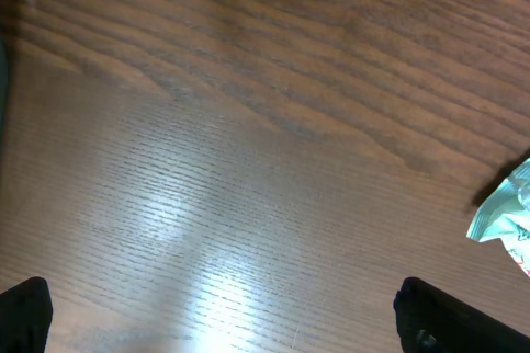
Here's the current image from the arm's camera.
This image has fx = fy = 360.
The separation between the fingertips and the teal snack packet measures 24.9 cm.
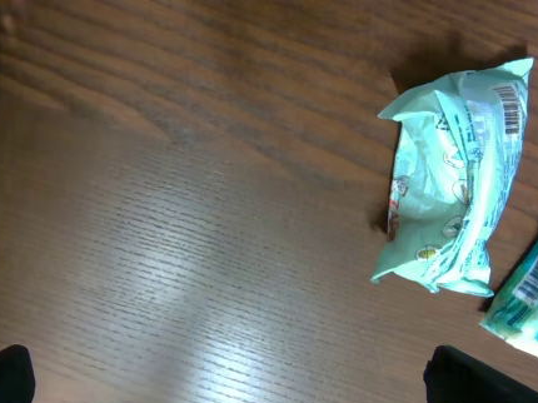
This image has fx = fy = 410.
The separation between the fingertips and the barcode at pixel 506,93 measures 18.9 cm.
